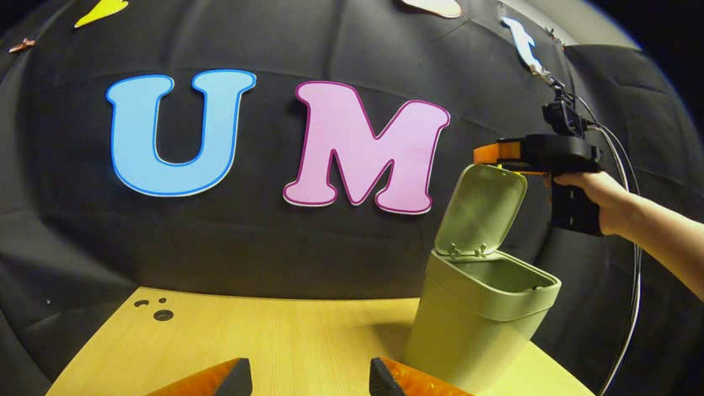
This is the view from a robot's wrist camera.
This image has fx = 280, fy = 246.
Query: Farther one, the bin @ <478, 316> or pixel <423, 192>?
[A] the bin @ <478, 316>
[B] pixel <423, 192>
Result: B
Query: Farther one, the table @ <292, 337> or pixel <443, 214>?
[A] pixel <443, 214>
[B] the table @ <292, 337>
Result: A
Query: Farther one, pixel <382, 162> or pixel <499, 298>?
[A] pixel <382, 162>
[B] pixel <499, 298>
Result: A
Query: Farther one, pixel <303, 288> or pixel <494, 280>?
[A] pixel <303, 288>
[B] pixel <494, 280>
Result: A
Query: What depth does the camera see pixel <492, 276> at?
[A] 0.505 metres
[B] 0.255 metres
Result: A
